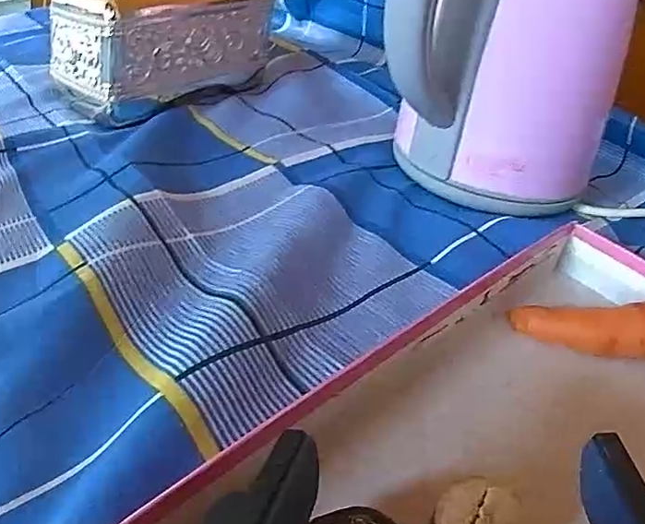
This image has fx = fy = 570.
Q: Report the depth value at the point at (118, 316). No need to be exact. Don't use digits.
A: Twenty-three centimetres
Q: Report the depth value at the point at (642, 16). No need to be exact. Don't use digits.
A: Forty-three centimetres
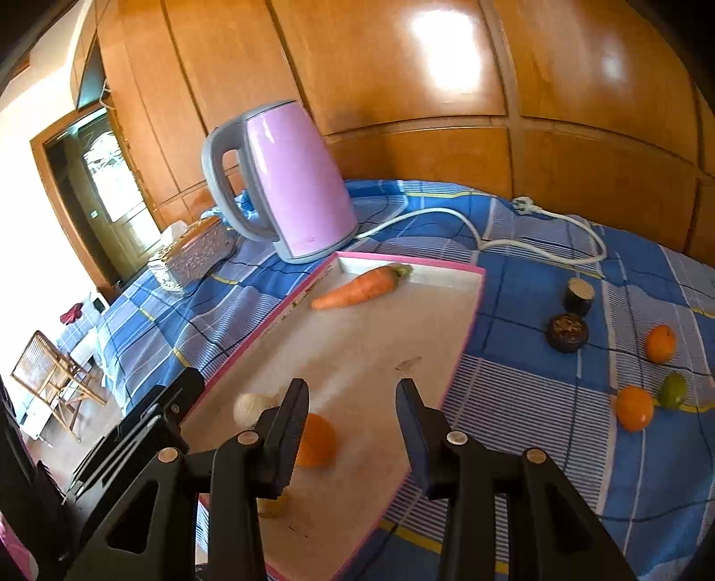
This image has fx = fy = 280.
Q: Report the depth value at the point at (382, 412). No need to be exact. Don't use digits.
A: Twenty centimetres
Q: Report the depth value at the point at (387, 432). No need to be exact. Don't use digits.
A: Nineteen centimetres
